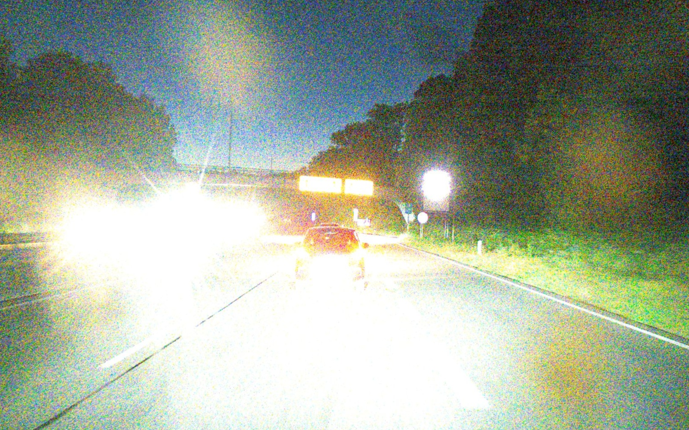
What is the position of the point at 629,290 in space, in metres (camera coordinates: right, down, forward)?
(5.76, 1.45, 14.40)

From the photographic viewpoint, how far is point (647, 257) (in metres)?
18.7

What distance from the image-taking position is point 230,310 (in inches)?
532

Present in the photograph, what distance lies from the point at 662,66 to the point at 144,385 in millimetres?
14835

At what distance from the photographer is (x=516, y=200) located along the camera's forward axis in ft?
114

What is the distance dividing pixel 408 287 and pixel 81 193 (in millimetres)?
61401

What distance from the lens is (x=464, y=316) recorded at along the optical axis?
12731 millimetres

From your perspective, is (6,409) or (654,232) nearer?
(6,409)

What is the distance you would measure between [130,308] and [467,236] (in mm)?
39406

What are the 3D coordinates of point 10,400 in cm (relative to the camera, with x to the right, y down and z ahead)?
(-292, 155, 647)

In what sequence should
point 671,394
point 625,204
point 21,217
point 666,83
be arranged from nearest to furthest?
point 671,394
point 666,83
point 625,204
point 21,217

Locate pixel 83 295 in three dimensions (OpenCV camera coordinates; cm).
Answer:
(-579, 171, 1636)

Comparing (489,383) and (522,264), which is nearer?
(489,383)

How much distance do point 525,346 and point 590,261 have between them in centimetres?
1255

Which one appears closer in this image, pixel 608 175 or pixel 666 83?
pixel 666 83

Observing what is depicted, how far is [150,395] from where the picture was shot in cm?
681

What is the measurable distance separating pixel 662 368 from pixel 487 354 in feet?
6.63

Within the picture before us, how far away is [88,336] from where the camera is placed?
404 inches

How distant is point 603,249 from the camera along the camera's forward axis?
73.8ft

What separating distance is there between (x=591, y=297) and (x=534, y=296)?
1271 mm

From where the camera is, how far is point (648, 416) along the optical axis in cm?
610

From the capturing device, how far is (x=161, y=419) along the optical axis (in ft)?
19.0

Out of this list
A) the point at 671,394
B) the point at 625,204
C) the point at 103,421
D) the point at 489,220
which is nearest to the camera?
the point at 103,421
